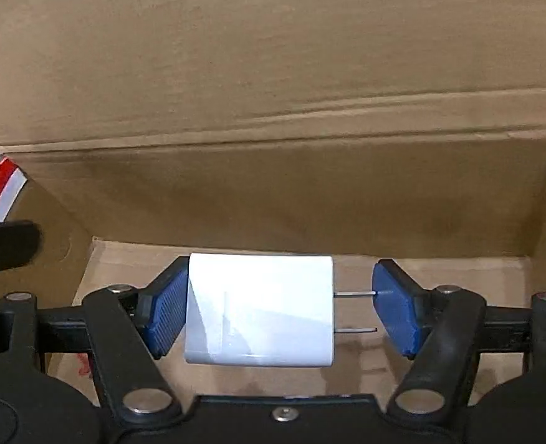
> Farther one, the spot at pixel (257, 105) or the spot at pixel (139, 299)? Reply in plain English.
The spot at pixel (257, 105) is deeper.
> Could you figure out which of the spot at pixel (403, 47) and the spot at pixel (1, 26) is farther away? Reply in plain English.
The spot at pixel (1, 26) is further away.
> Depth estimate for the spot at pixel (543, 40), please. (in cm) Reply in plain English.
About 11.8cm from the camera.
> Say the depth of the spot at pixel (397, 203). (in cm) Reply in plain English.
That's 20.0cm.
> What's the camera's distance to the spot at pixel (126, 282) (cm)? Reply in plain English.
I'd estimate 31.0cm.
